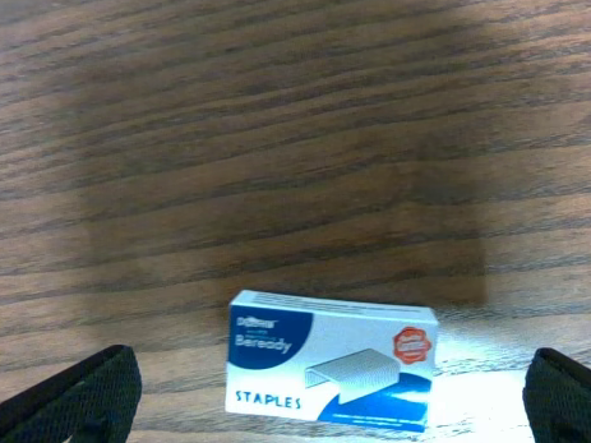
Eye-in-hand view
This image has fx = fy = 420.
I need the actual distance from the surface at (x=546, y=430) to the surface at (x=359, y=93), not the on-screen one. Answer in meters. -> 0.089
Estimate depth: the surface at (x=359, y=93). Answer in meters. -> 0.107
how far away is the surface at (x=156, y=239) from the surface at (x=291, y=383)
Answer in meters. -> 0.054
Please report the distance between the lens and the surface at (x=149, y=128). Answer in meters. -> 0.115
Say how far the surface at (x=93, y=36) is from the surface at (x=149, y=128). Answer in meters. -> 0.028
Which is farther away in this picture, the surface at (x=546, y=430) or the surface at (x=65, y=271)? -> surface at (x=65, y=271)
